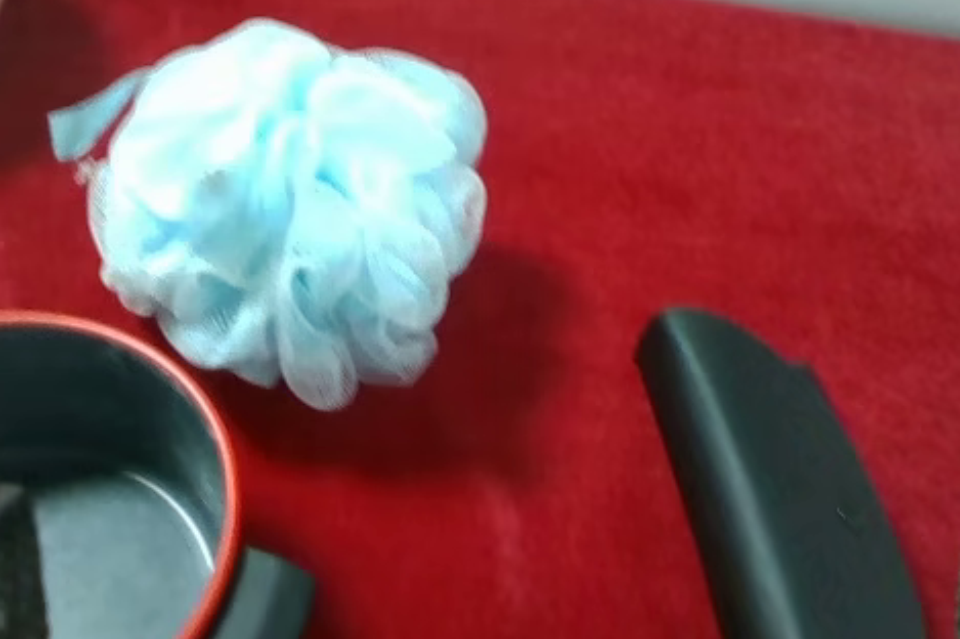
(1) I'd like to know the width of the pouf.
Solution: 12.6 centimeters.
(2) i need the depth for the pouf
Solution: 40.6 centimeters.
